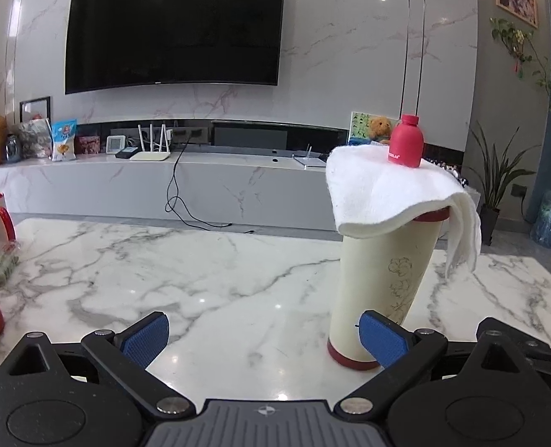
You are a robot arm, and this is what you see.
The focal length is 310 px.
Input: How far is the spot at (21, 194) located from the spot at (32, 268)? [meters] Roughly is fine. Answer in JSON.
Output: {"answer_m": 1.6}
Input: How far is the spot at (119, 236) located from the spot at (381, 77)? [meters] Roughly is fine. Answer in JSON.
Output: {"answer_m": 1.6}
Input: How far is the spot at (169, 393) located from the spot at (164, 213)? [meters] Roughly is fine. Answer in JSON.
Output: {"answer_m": 1.6}
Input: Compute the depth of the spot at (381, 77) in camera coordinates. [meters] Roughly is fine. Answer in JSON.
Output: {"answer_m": 1.5}
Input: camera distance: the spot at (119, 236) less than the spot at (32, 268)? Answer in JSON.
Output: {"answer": false}
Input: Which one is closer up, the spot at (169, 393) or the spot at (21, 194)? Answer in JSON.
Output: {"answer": "spot at (169, 393)"}
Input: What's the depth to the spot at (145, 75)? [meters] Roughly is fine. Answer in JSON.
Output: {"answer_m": 1.4}
